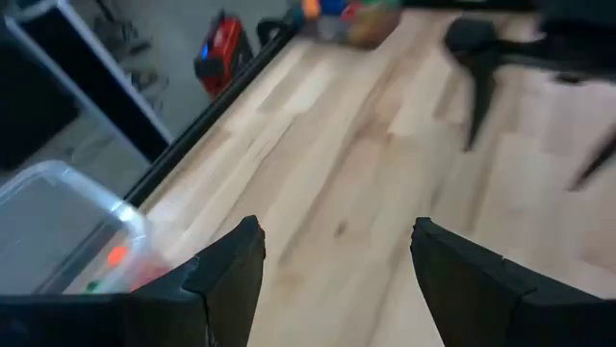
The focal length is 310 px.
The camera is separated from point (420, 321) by 28 cm.
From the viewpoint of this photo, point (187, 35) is 267 cm away.
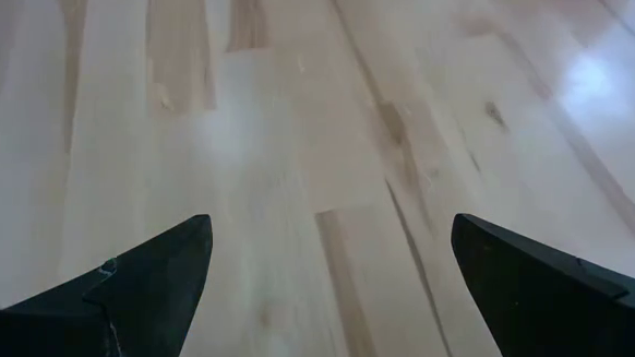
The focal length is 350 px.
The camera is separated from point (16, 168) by 19 cm.
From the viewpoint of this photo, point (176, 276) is 8 cm away.
